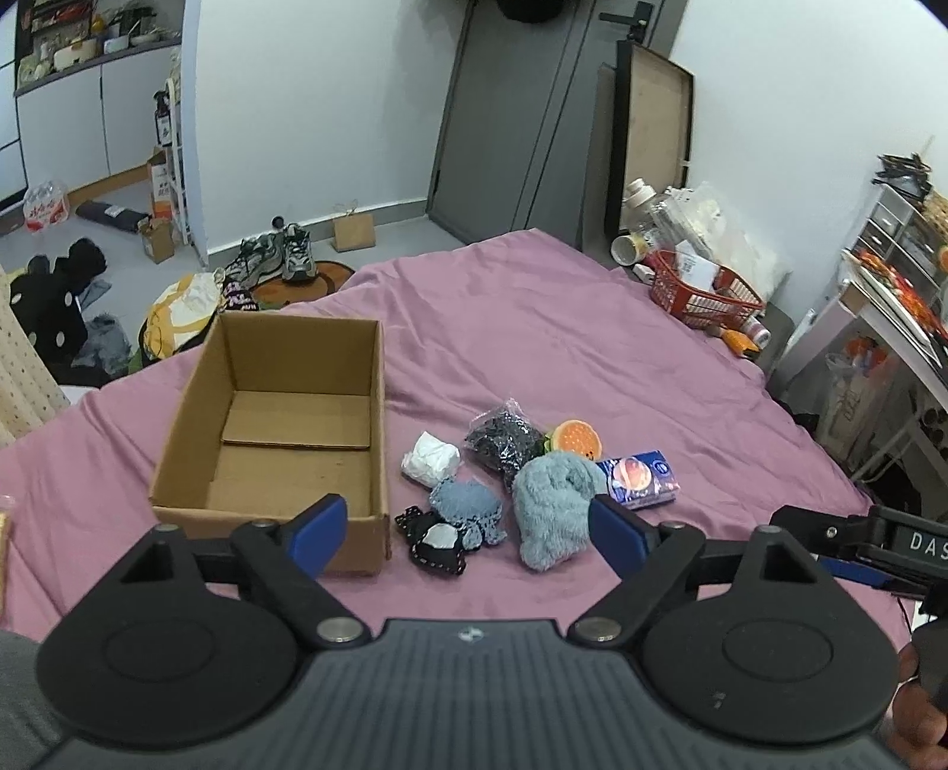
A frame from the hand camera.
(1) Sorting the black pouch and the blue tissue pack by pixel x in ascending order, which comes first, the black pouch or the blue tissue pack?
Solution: the black pouch
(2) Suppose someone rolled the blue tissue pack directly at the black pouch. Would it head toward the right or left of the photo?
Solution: left
